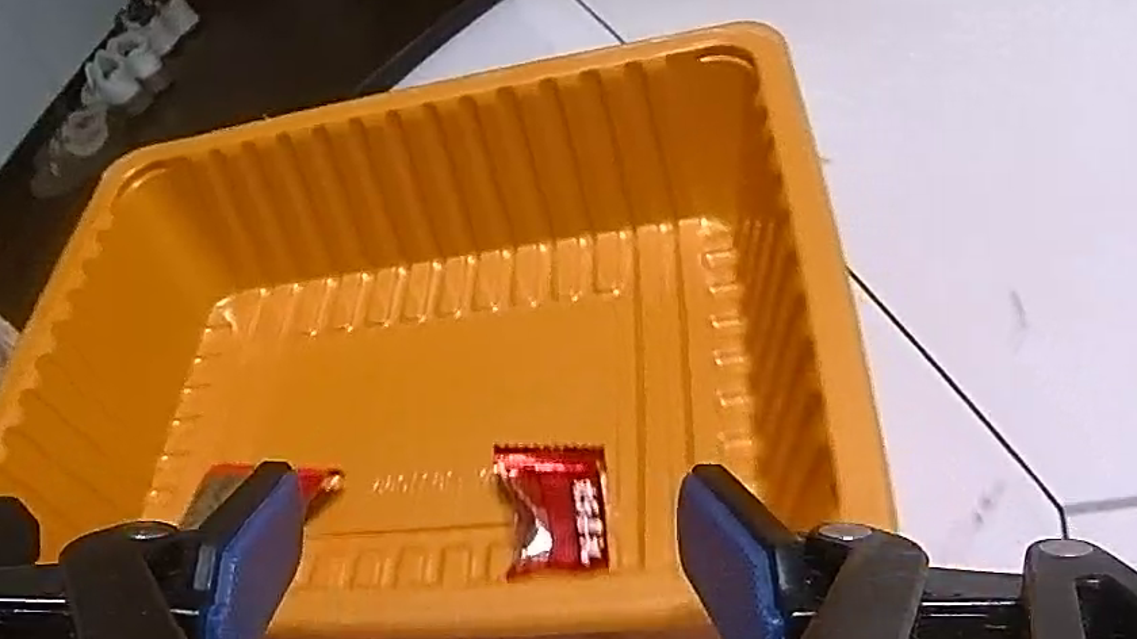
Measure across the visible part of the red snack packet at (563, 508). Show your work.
Real size ~ 2.7 cm
Edge pixels: (515, 511), (606, 507)
Size in pixels = sqrt((606 - 515)**2 + (511 - 507)**2) = 91 px
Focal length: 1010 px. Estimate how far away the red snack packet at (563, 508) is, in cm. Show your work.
Depth = focal length * real size / size in pixels = 1010 * 2.7 / 91 = 30.0 cm
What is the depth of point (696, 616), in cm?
20.4
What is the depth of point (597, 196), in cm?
37.9
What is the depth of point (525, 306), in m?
0.37
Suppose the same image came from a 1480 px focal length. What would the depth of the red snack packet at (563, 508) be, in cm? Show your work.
Depth = focal length * real size / size in pixels = 1480 * 2.7 / 91 = 43.9 cm
